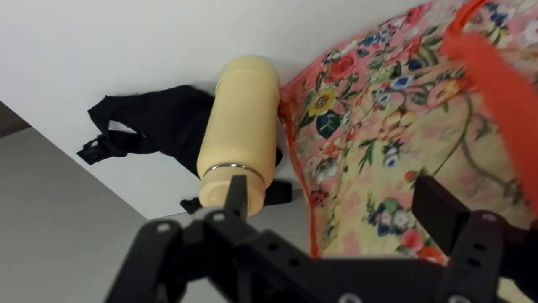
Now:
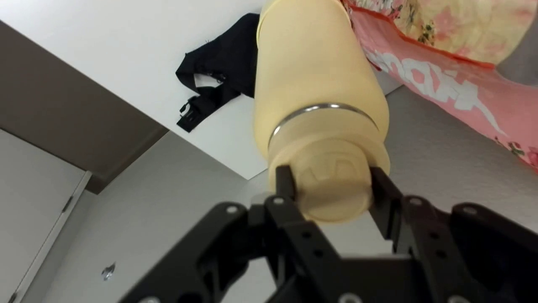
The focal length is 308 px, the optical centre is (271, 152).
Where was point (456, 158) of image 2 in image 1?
hidden
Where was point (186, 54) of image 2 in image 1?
[107, 96]
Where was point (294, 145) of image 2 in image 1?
moved
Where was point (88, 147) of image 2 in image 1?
out of view
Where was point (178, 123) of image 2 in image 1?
[79, 153]
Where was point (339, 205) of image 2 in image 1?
moved
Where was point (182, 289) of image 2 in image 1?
on the gripper
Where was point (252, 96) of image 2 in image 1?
[172, 157]
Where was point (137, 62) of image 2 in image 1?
[42, 83]
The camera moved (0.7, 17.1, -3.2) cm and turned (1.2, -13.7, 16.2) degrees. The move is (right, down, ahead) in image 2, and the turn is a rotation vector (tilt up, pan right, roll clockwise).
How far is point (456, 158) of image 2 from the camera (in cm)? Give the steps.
Match in image 1: hidden, so can't triangulate
Depth by eye ≈ 50.1 cm
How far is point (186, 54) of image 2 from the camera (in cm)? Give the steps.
Match in image 1: (107, 96)
Lens distortion: small
With the camera's turn undone = (107, 96) rotated by (-1.2, 13.7, -16.2) degrees = (185, 141)
Parallax in y = 141 − 54 = 87 px
Pixels from centre = 141 − 152 = -11 px
Depth = (focal length × move down − pixels from centre × move ahead) ÷ parallax = (308 × 17.1 − (-11) × (-3.2)) ÷ 87 = (5266.8 − 35.2) ÷ 87 = 5231.6 ÷ 87 = 60.1 cm
